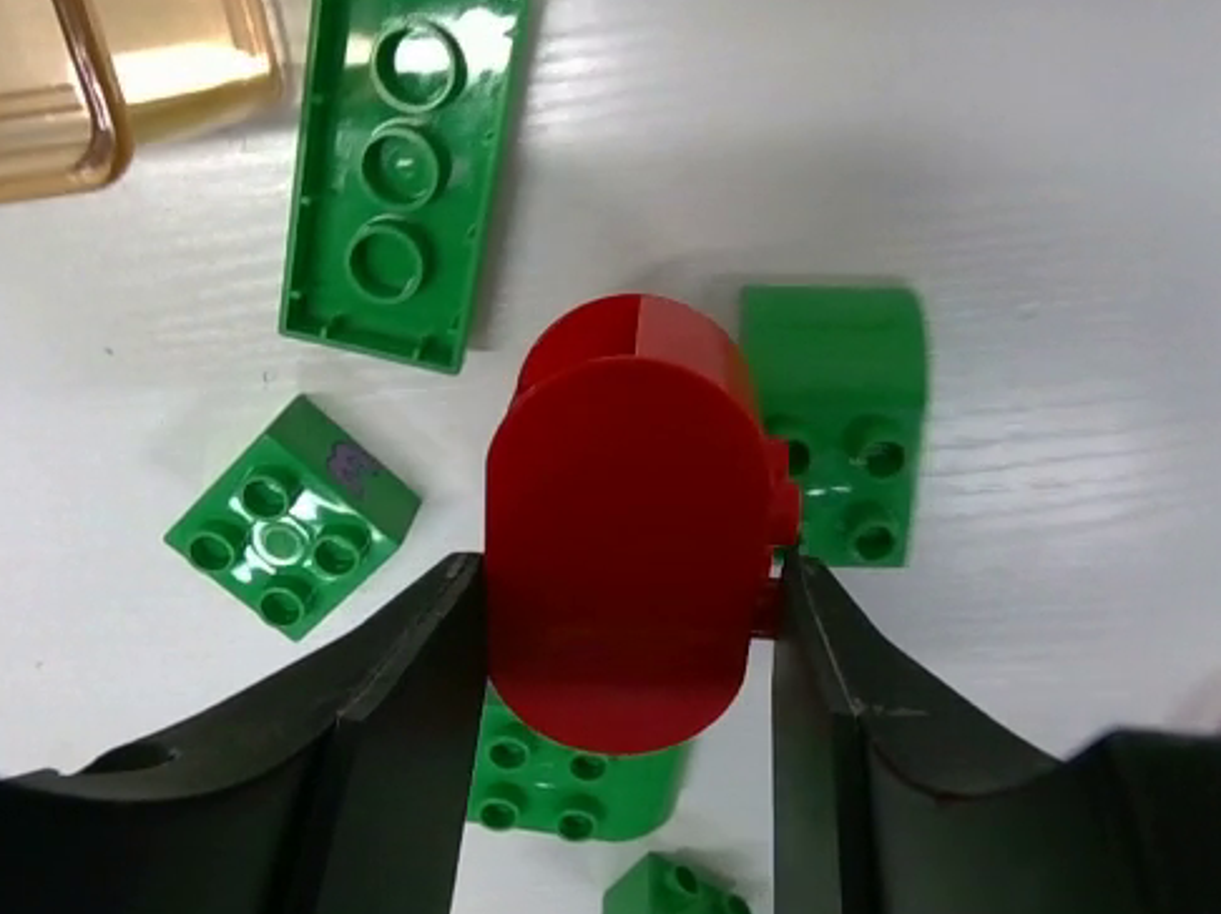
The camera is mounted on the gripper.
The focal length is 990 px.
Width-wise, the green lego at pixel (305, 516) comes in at 3 centimeters.
